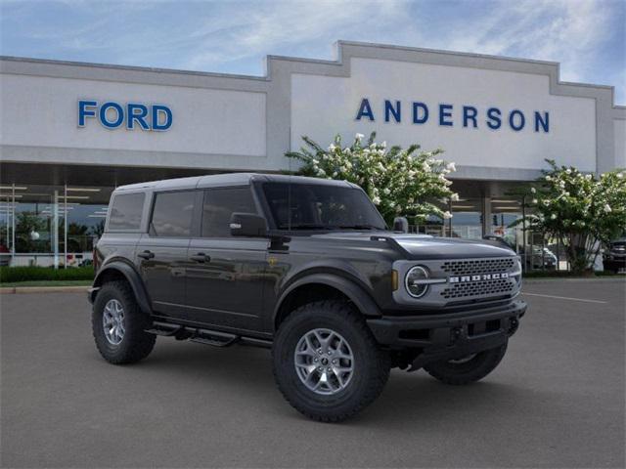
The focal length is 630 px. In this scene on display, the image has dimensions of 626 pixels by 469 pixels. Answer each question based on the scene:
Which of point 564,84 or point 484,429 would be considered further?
point 564,84

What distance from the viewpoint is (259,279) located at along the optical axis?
569 centimetres

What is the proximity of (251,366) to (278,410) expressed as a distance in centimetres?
186

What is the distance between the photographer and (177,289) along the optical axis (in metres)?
6.57

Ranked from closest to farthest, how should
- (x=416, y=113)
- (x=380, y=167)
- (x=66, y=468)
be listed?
(x=66, y=468), (x=380, y=167), (x=416, y=113)

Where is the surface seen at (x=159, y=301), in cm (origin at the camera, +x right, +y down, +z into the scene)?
(-166, 73, 679)

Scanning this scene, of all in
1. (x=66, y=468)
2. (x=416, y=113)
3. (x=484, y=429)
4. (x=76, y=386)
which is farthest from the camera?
(x=416, y=113)

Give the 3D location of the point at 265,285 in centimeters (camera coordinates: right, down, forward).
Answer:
(-43, 46, 564)

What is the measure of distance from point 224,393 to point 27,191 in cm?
2109

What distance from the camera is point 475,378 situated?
6.19 metres

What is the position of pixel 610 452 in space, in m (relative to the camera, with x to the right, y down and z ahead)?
(2.06, 1.51, 4.32)

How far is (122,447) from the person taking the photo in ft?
14.3

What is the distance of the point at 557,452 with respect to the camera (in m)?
4.30

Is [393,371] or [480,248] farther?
[393,371]

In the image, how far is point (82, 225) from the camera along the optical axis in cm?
2442

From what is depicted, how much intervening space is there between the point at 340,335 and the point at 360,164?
51.4 ft

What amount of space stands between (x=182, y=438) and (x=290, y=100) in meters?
18.2

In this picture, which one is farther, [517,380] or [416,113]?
[416,113]

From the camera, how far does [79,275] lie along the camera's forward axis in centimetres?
1958

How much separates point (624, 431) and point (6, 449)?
4.54 m

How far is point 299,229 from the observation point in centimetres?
596

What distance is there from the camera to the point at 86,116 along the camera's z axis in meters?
19.6

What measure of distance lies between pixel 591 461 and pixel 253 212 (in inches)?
138
